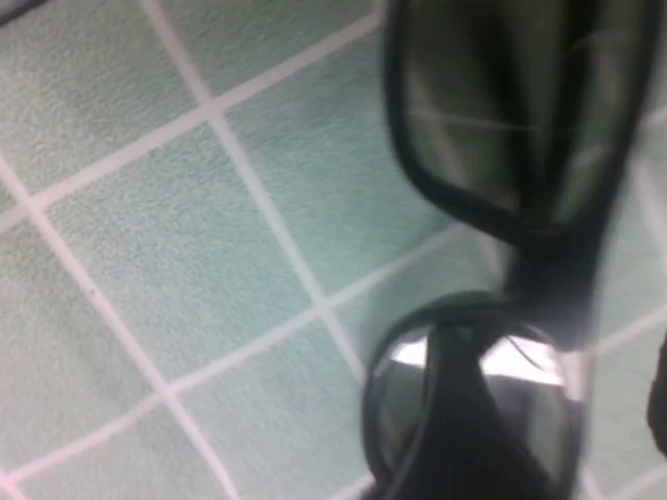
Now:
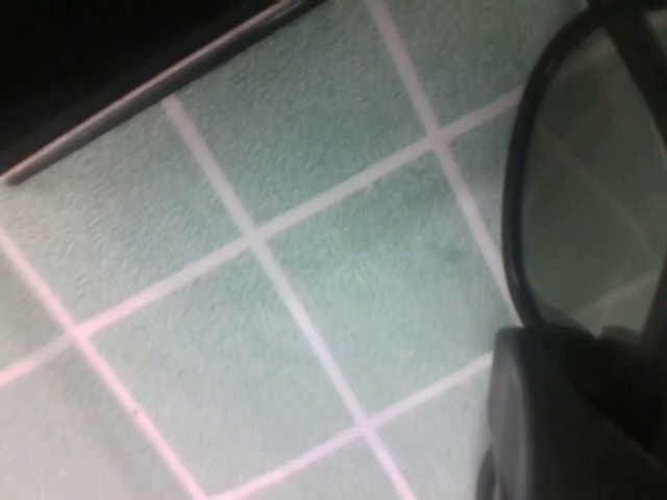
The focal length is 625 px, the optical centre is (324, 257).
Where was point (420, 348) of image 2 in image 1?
[374, 227]
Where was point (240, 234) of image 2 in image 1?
[197, 105]
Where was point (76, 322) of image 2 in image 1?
[30, 192]
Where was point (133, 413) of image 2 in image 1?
[90, 291]
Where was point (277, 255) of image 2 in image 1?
[234, 128]
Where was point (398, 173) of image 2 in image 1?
[351, 46]
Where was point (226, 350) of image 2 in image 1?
[185, 226]
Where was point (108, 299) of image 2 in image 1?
[64, 169]
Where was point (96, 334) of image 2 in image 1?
[51, 207]
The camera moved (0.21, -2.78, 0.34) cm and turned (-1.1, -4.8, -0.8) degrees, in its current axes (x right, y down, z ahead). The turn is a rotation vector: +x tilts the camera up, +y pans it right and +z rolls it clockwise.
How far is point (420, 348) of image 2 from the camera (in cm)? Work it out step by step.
Match in image 1: (374, 227)
Lens distortion: small
Corrected for the turn = (374, 227) rotated by (1.1, 4.8, 0.8) degrees = (428, 216)
Disparity in y = 216 - 348 = -132 px
Pixels from centre = 216 - 257 = -41 px
Depth = (focal length * move down - pixels from centre * move ahead) / disparity = (625 * (-2.78) - (-41) * 0.34) / (-132) = (-1737.5 - (-13.94)) / (-132) = -1723.56 / (-132) = 13.1 cm
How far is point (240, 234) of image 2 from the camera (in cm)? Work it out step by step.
Match in image 1: (197, 105)
Lens distortion: small
Corrected for the turn = (197, 105) rotated by (1.1, 4.8, 0.8) degrees = (252, 93)
Disparity in y = 93 - 234 = -141 px
Pixels from centre = 93 - 257 = -164 px
Depth = (focal length * move down - pixels from centre * move ahead) / disparity = (625 * (-2.78) - (-164) * 0.34) / (-141) = (-1737.5 - (-55.76)) / (-141) = -1681.74 / (-141) = 11.9 cm
